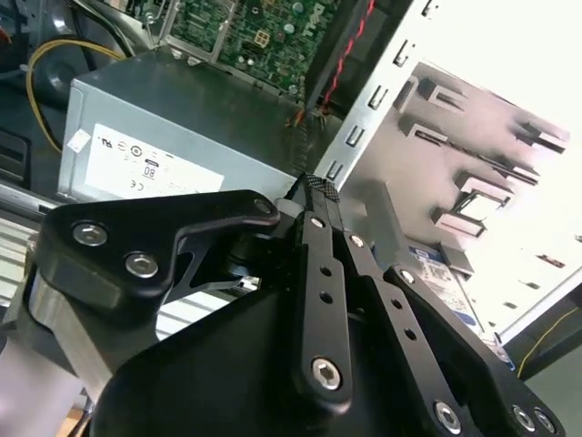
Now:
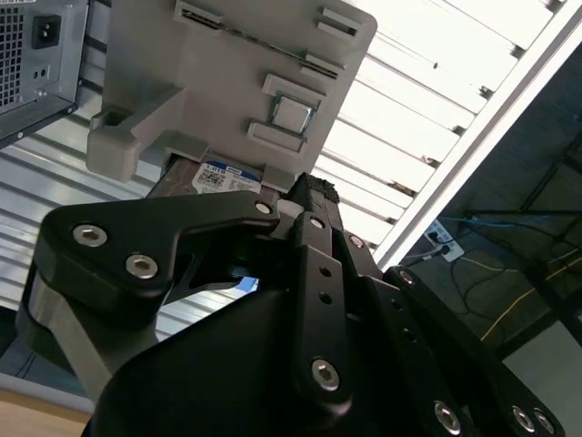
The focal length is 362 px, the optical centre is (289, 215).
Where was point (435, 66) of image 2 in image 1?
out of view
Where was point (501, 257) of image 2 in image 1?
hidden
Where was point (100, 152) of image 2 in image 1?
hidden
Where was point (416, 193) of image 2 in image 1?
[565, 265]
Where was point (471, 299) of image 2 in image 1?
hidden
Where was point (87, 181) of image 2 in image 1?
hidden
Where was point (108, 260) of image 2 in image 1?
on the gripper
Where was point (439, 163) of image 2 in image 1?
out of view
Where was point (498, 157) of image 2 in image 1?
hidden
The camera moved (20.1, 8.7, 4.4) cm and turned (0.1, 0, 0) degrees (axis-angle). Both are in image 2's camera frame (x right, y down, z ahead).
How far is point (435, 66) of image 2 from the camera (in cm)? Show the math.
Match in image 1: out of view, so can't triangulate
Depth by eye ≈ 32.7 cm
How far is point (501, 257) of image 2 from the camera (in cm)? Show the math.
Match in image 1: hidden, so can't triangulate
Depth by eye ≈ 142.4 cm
